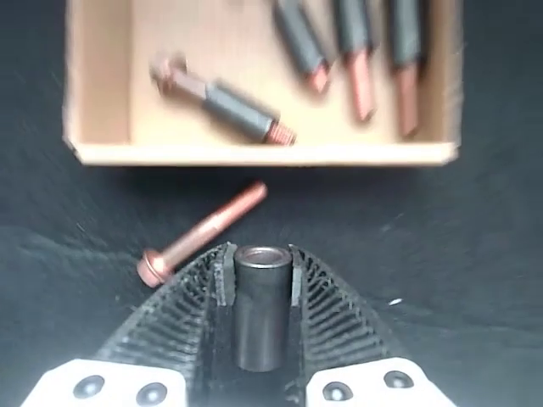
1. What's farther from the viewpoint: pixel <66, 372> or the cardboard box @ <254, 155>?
the cardboard box @ <254, 155>
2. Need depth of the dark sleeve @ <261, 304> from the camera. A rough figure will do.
12 cm
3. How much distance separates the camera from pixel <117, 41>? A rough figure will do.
20 cm
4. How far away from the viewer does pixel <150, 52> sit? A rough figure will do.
21 cm
